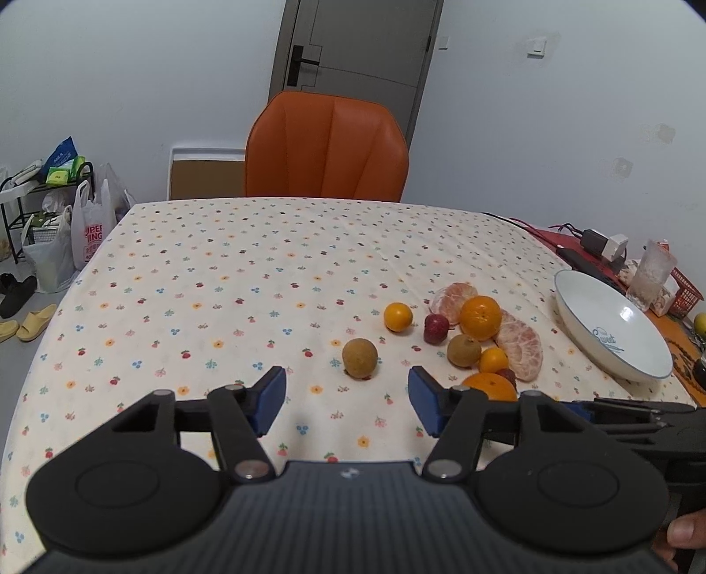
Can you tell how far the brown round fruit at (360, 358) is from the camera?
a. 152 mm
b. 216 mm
b.
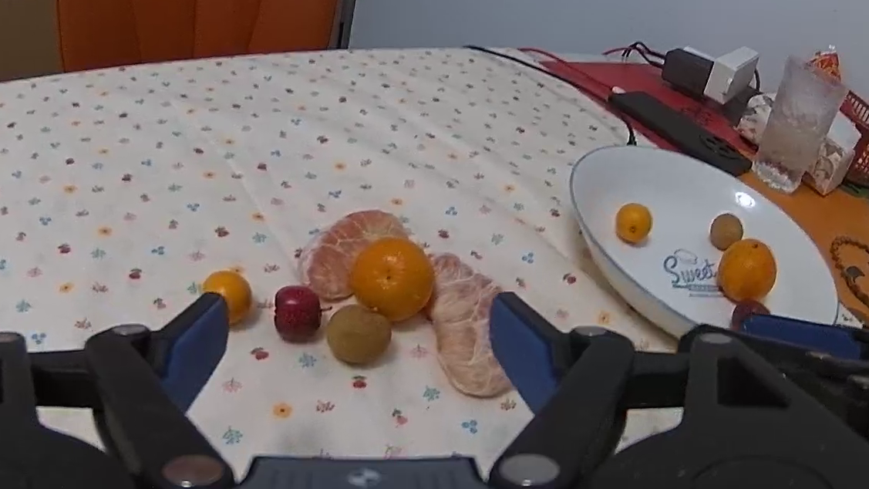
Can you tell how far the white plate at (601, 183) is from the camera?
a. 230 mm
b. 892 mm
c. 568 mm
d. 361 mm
d.
